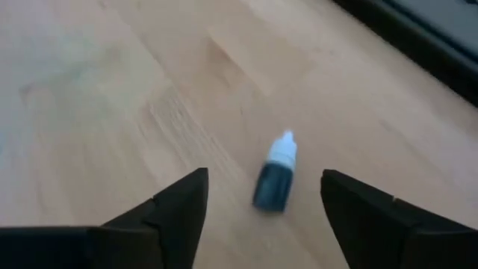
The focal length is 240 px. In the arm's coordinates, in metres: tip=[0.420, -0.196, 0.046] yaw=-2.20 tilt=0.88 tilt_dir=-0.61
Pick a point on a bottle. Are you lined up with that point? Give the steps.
Bottle: pixel (274, 181)
Going straight down, the gripper lands at: (260, 196)
Gap right in the picture ≈ 0.008 m
Gap up in the picture ≈ 0.007 m
Picture right, in the arm's axes = (cos(yaw), sin(yaw)) = (cos(-2.20), sin(-2.20)) = (-0.589, -0.808)
Picture up, in the arm's axes = (-sin(yaw), cos(yaw)) = (0.808, -0.589)
Move = gap right × picture right + gap up × picture up = 0.008 × (-0.589, -0.808) + 0.007 × (0.808, -0.589) = (0.001, -0.011) m
Target = tip + move = (0.420, -0.196) + (0.001, -0.011) = (0.421, -0.207) m
Distance to move = √(0.001² + (-0.011)²) = 0.011 m
Lined up (within 0.02 m)? 0.011 < 0.02, so yes
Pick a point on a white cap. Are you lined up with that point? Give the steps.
White cap: pixel (282, 152)
Going straight down, the gripper lands at: (260, 196)
Gap right in the picture ≈ 0.014 m
Gap up in the picture ≈ 0.026 m
Picture right, in the arm's axes = (cos(yaw), sin(yaw)) = (cos(-2.20), sin(-2.20)) = (-0.589, -0.808)
Picture up, in the arm's axes = (-sin(yaw), cos(yaw)) = (0.808, -0.589)
Move = gap right × picture right + gap up × picture up = 0.014 × (-0.589, -0.808) + 0.026 × (0.808, -0.589) = (0.013, -0.027) m
Target = tip + move = (0.420, -0.196) + (0.013, -0.027) = (0.433, -0.223) m
Distance to move = √(0.013² + (-0.027)²) = 0.030 m
Lined up (within 0.02 m)? 0.030 ≥ 0.02, so no
